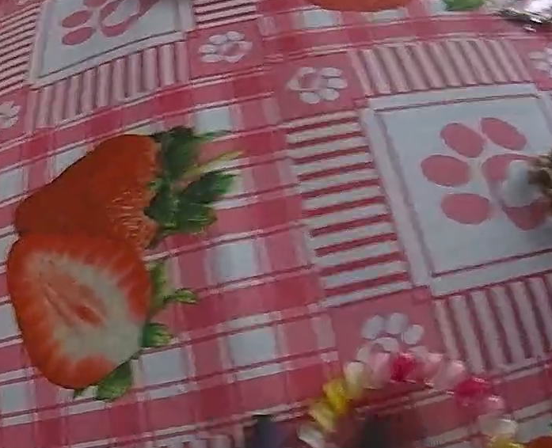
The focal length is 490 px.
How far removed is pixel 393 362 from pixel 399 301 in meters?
0.019

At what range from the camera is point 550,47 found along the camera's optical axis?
17.5 centimetres

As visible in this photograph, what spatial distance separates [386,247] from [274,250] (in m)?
0.033

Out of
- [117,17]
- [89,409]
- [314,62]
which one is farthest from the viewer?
[117,17]

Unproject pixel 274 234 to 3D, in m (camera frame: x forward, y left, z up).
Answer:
(0.147, 0.000, -0.003)

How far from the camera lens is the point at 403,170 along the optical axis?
0.500ft

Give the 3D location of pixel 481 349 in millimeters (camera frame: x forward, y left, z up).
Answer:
(126, -58, -35)

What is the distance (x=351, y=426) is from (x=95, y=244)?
0.097 m

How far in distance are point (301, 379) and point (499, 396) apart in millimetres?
57

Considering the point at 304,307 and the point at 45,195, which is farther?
the point at 45,195

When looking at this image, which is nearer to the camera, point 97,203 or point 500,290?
point 500,290

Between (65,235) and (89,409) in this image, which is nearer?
(89,409)

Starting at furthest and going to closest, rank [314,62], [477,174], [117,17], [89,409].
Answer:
[117,17]
[314,62]
[477,174]
[89,409]

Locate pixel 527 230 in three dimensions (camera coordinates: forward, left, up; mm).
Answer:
(141, -79, 0)

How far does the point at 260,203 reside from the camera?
0.152m

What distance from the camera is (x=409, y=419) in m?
0.120

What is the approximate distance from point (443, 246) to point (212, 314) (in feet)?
0.233

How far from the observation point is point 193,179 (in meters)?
0.157

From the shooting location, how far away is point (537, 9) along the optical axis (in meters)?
0.186

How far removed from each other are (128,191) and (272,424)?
0.290 ft

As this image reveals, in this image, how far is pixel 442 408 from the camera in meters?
0.120

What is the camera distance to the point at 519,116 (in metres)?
0.160

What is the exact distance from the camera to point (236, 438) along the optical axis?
12.2cm
